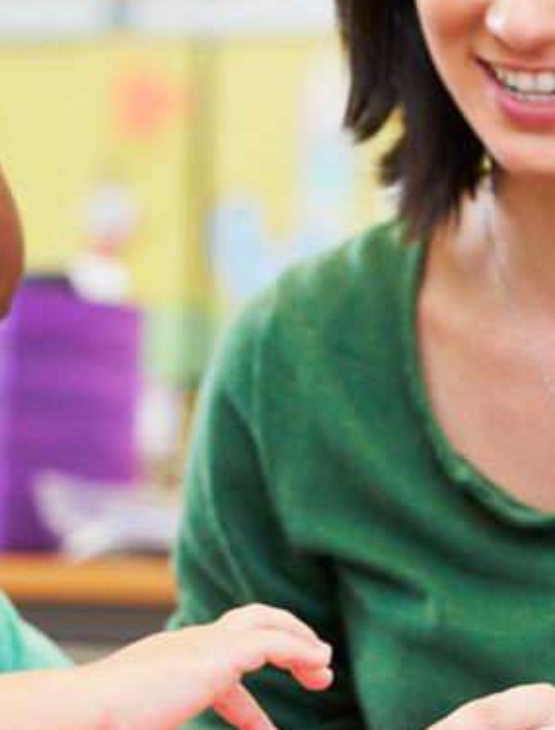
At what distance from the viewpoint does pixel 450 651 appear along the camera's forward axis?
2492 mm

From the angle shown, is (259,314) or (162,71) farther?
(162,71)

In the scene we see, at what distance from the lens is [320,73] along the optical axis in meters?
7.71

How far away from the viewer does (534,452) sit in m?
2.57

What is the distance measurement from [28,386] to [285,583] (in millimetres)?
1681

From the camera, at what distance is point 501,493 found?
2506mm

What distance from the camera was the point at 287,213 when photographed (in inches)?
304

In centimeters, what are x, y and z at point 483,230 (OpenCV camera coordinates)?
(16, -10, 275)

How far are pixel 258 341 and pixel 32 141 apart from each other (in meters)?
5.27

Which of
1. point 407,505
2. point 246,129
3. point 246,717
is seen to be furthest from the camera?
point 246,129

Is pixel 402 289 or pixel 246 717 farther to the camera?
pixel 402 289

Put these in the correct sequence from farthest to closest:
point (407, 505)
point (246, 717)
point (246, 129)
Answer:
point (246, 129), point (407, 505), point (246, 717)

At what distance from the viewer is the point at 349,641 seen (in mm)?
2656

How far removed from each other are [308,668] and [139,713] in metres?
0.09

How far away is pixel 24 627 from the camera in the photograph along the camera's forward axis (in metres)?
2.49

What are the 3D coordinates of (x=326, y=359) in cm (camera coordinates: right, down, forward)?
(4, 0, 266)

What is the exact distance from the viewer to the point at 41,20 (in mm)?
7916

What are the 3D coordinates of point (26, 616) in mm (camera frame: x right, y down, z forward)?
(-301, 301, 4250)

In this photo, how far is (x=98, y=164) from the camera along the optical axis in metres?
7.84

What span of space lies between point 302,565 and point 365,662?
0.37ft

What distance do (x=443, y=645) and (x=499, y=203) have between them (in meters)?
0.39

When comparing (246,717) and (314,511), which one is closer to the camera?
(246,717)

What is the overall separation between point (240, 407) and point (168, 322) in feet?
16.5
